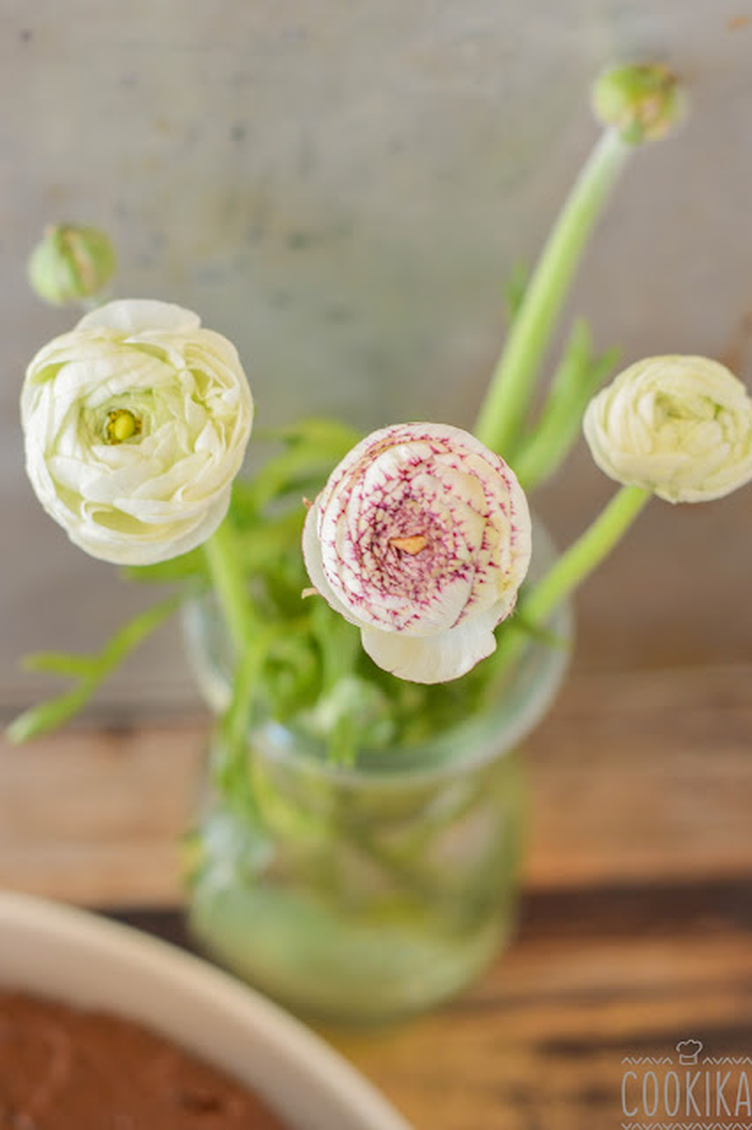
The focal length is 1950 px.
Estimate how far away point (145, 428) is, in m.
0.350
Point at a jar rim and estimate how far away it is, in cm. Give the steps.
Position in the image: (435, 749)
Edges: (212, 707), (555, 696)
Size in the image = √((555 - 212)² + (707 - 696)²) = 343 px
Actual size ≈ 8.3 cm
Depth = focal length · actual size / size in the image = 1950 · 8.3 / 343 = 47.2 cm
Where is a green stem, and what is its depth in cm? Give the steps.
Position in the image: (546, 299)
Edges: (486, 444), (613, 129)
Size in the image = √((613 - 486)² + (444 - 129)²) = 340 px
Actual size ≈ 7.4 cm
Depth = focal length · actual size / size in the image = 1950 · 7.4 / 340 = 42.4 cm
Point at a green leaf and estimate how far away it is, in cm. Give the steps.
Position in the image: (83, 673)
Edges: (7, 737), (180, 597)
Size in the image = √((180 - 7)² + (737 - 597)²) = 223 px
Actual size ≈ 5.2 cm
Depth = focal length · actual size / size in the image = 1950 · 5.2 / 223 = 45.5 cm
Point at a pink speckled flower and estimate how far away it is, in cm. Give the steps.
Position in the image: (421, 548)
Edges: (408, 424), (433, 682)
Size in the image = √((433 - 408)² + (682 - 424)²) = 259 px
Actual size ≈ 4.4 cm
Depth = focal length · actual size / size in the image = 1950 · 4.4 / 259 = 33.1 cm
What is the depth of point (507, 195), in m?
0.470
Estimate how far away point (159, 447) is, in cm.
34.7
